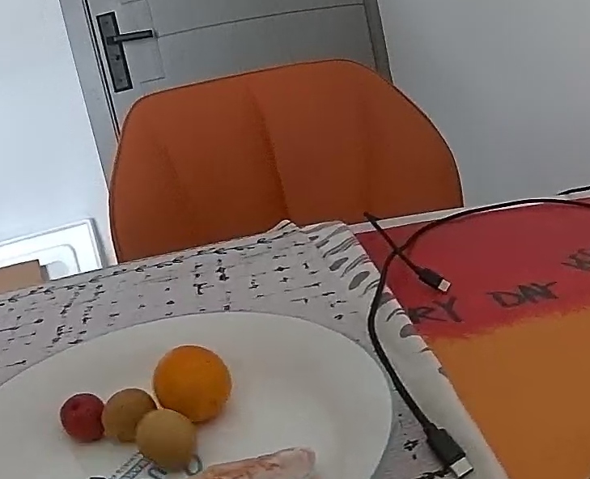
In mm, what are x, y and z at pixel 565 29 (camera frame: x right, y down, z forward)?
(457, -363, 899)

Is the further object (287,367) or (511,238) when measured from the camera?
(511,238)

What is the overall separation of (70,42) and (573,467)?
66.81 inches

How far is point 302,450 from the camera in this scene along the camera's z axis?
0.226 meters

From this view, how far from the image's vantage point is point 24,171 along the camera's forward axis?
5.463 feet

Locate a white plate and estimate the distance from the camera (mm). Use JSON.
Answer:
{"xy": [33, 414], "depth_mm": 279}

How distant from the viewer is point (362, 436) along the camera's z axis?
21.8 cm

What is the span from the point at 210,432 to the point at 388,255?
238 millimetres

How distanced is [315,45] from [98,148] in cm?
70.0

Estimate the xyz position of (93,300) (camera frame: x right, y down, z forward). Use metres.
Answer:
(-0.163, 0.048, 0.470)

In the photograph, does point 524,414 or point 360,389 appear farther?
point 524,414

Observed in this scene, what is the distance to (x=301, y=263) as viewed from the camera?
479 mm

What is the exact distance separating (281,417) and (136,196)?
21.02 inches

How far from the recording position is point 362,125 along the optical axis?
853 millimetres

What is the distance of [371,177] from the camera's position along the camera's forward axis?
0.845 meters

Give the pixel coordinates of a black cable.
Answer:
[374,330]

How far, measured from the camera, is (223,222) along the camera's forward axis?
0.804 m

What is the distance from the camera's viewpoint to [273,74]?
2.901ft

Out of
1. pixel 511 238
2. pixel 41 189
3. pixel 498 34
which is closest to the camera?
pixel 511 238
